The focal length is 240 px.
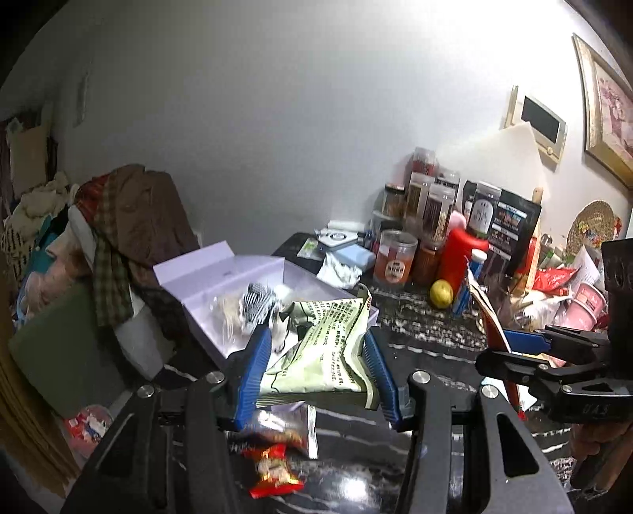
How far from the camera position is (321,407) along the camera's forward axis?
0.278 meters

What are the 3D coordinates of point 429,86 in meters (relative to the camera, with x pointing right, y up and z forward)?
(0.309, 0.493, 0.469)

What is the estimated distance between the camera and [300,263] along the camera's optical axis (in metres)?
0.602

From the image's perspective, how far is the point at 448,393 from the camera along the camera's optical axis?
0.063 meters

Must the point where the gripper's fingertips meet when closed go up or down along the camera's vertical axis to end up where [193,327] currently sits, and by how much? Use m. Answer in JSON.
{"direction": "down", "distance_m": 0.059}

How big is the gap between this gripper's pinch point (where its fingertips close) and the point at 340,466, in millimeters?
206

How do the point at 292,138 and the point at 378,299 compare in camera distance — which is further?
the point at 292,138

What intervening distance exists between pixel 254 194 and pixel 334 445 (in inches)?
29.84

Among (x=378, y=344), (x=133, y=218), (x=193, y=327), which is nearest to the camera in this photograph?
(x=378, y=344)

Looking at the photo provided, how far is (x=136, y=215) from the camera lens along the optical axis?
61.6 cm

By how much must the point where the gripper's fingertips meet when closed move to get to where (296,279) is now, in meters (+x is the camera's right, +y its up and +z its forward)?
(-0.038, 0.012, 0.348)

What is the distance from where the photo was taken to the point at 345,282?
0.528 metres

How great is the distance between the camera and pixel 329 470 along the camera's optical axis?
0.660ft

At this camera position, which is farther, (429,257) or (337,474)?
(429,257)

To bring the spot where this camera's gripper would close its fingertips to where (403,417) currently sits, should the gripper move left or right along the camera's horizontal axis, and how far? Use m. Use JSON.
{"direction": "right", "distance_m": 0.027}

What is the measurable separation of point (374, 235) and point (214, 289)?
1.449 ft

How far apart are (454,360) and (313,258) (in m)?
0.411

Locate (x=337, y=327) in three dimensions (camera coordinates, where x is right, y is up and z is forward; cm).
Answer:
(1.1, -3.0, 11.8)

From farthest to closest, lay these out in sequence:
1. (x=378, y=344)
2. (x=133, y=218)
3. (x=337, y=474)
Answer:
(x=133, y=218) > (x=337, y=474) > (x=378, y=344)

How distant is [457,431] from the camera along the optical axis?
232 millimetres

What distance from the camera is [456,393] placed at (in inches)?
2.62

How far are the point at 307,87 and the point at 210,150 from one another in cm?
41.3

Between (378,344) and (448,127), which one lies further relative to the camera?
(448,127)

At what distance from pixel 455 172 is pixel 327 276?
0.400 m

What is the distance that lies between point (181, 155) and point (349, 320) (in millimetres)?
989

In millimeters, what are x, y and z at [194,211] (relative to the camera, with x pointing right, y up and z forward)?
(-503, 232, 896)

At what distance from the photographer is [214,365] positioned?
31.8 cm
